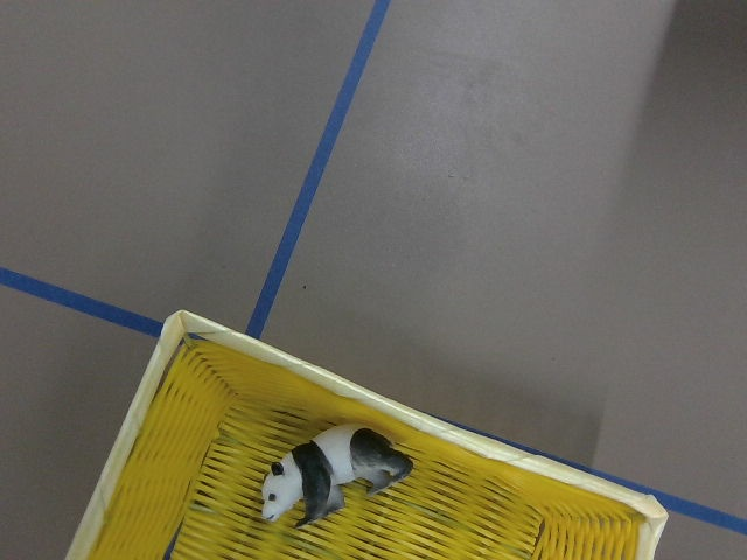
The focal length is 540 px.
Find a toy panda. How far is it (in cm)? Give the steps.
Pixel: (348, 452)
Edges: (264, 501), (390, 444)
Span in pixels = √((390 − 264)² + (501 − 444)²) = 138 px
Real span ≈ 7.8 cm
Depth = focal length × real span ÷ span in pixels = 540 × 7.8 ÷ 138 = 30.5 cm
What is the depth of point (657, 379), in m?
0.385
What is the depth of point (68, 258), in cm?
34.2
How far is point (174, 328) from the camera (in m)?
0.282
